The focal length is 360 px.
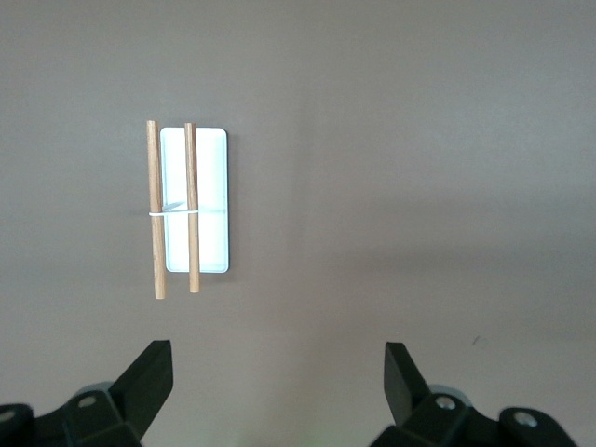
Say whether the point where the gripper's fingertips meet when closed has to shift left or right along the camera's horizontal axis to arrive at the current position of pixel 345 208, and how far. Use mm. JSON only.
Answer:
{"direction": "right", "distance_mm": 86}

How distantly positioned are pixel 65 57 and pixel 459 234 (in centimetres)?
70.9

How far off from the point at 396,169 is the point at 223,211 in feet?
0.975

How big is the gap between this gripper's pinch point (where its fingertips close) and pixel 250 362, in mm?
532

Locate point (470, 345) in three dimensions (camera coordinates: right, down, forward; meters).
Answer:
(0.310, 0.215, 0.655)

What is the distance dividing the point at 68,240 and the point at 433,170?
63.4cm

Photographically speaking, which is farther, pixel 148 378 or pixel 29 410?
pixel 148 378

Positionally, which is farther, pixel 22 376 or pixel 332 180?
pixel 22 376

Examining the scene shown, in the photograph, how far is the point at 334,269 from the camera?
0.629m

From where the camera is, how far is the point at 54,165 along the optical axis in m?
0.596

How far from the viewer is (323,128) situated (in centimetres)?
59.0

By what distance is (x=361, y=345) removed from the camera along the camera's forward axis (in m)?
0.653

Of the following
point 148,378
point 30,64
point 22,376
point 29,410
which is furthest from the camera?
point 22,376

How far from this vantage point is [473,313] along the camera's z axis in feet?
2.115

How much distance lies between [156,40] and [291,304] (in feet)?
1.593

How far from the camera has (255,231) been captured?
2.023ft

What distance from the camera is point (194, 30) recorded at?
22.20 inches

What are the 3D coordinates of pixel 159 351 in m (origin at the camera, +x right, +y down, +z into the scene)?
(-0.054, 0.048, 0.138)

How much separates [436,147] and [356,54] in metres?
0.199

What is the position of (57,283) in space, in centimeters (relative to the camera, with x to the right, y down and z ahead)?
(-42.8, 9.9, 62.9)

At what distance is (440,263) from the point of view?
24.75 inches

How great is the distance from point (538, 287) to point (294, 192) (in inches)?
18.34

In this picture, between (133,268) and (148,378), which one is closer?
(148,378)

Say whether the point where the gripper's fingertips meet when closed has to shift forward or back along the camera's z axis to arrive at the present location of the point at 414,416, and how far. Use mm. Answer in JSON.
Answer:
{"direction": "back", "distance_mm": 64}

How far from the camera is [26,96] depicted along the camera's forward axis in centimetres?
57.8

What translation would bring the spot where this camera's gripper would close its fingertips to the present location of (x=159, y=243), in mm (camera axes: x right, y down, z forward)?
(-185, -40, 335)

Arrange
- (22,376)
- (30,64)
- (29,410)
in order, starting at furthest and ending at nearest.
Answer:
(22,376)
(30,64)
(29,410)
